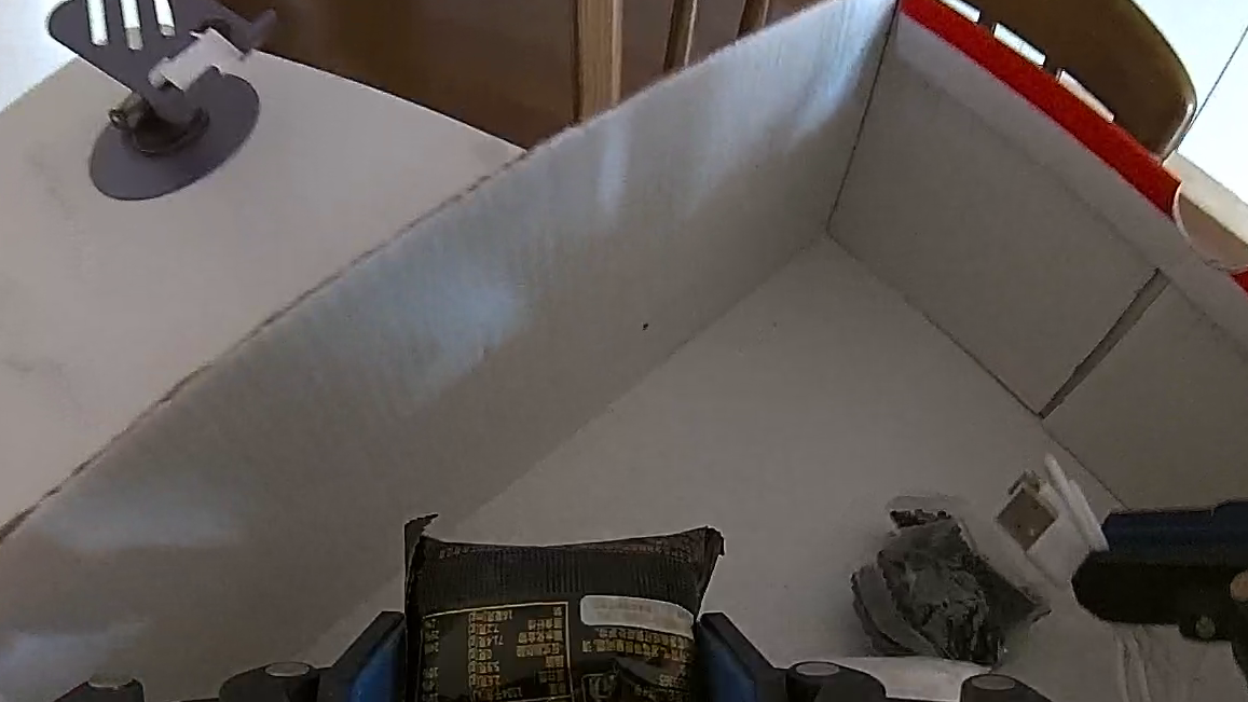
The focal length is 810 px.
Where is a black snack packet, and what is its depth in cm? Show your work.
Location: (526, 645)
Edge pixels: (406, 636), (696, 658)
Size in pixels = √((696 − 406)² + (658 − 636)²) = 291 px
Real size ≈ 4.3 cm
Depth = focal length × real size / size in pixels = 810 × 4.3 / 291 = 12.0 cm
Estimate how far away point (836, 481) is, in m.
0.222
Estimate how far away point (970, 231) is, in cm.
21.2
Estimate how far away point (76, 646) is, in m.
0.133
